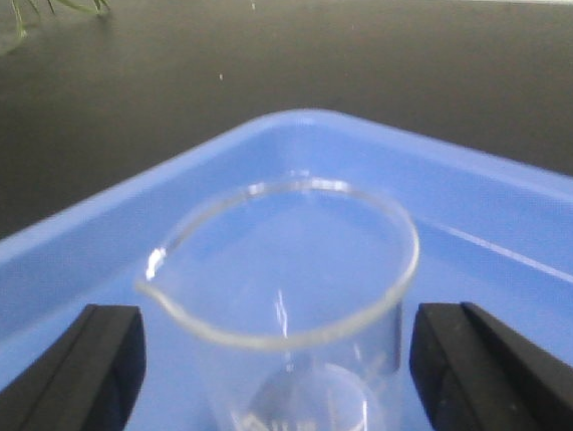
1. Estimate the distance from the camera to the point at 494,188. Give it in cm.
19.6
2. distance camera the point at 315,421
Give it in cm.
13.1
3. Is the point at 266,223 located more distant from the camera compared to the point at 112,128? Reply YES or NO.
NO
4. Which of the point at 20,394 and the point at 34,48 is the camera farther from?
point at 34,48
5. What's the range from the camera to the point at 208,288? Give it in cm.
17.5
6. what's the real distance the point at 34,48 to the point at 315,421
Give it in cm.
59.2
